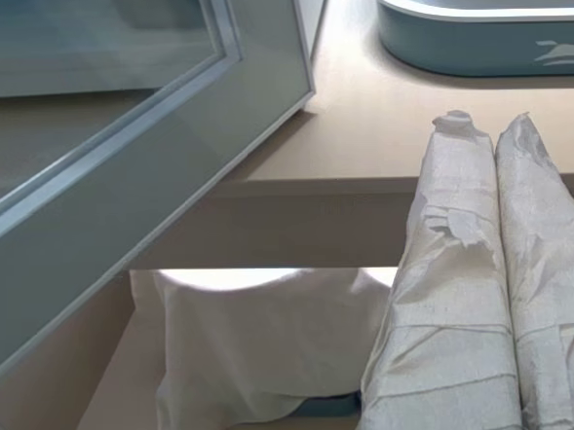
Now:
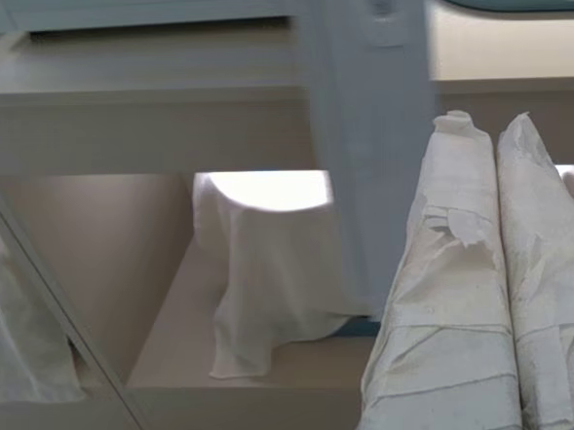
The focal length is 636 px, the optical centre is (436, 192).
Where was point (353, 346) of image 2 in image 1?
[307, 428]
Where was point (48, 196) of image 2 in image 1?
out of view
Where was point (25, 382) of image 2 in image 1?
out of view
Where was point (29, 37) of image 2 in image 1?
out of view
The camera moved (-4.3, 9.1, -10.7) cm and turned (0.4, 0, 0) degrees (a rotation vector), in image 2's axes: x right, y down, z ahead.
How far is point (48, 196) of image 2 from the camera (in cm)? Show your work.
Same point in image 1: out of view, so can't triangulate
Depth by eye: about 75.1 cm
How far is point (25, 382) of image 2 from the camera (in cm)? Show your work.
Same point in image 1: out of view, so can't triangulate
Depth by eye: about 90.7 cm
